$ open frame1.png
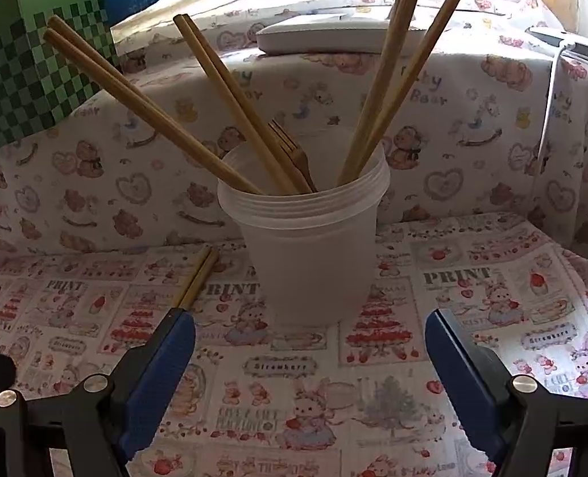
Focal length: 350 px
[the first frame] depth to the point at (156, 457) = 16.0cm
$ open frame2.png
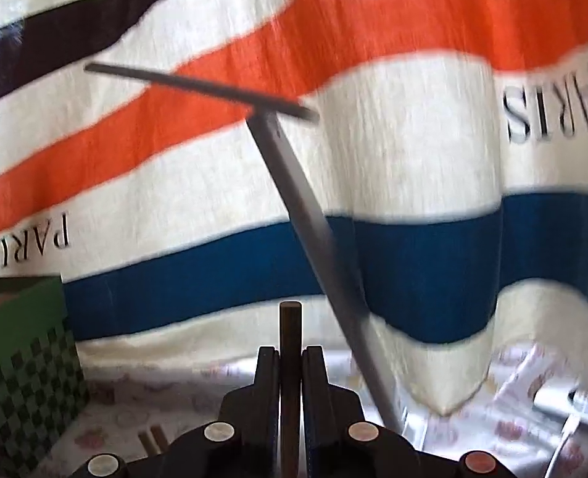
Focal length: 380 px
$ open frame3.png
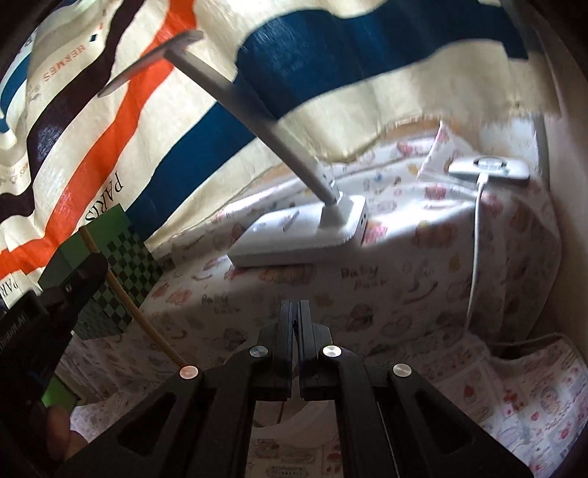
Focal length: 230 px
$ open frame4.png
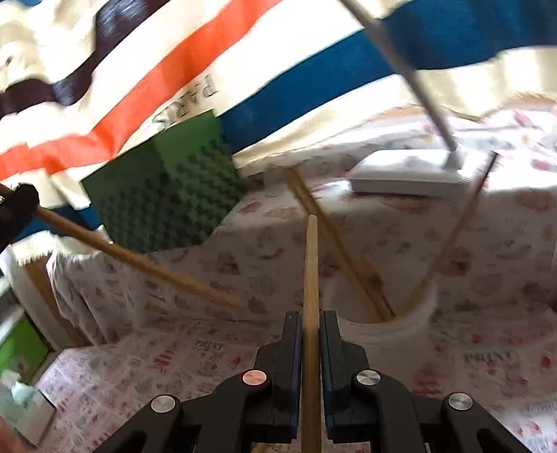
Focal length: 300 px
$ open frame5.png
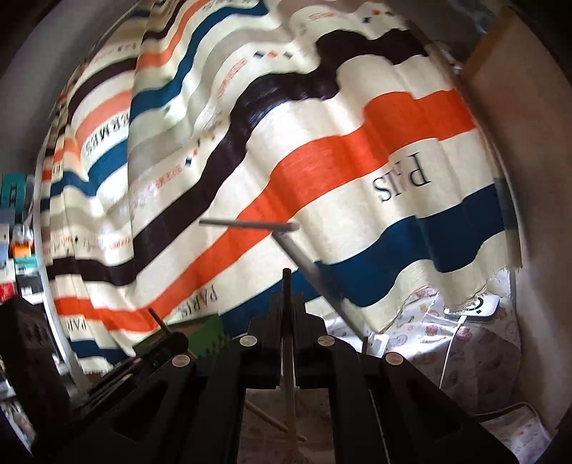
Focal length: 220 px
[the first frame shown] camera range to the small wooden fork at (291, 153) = 22.4cm
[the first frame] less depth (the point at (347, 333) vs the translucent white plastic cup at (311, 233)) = The translucent white plastic cup at (311, 233)
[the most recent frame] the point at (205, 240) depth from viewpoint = 45.6cm
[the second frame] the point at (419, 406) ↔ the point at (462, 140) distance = 14.9cm
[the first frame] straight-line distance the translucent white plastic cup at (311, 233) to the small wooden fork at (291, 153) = 7.8cm
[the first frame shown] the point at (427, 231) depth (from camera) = 28.2cm
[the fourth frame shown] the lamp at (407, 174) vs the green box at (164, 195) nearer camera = The lamp
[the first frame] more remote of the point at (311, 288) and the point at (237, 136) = The point at (237, 136)
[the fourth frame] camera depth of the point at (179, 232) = 33.3cm
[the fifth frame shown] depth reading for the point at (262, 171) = 31.2cm
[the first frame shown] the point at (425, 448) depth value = 14.7cm
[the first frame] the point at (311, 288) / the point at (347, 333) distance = 4.3cm
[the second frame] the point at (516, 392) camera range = 27.5cm
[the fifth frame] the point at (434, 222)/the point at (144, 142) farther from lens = The point at (144, 142)
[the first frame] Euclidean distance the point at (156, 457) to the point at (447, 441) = 15.9cm
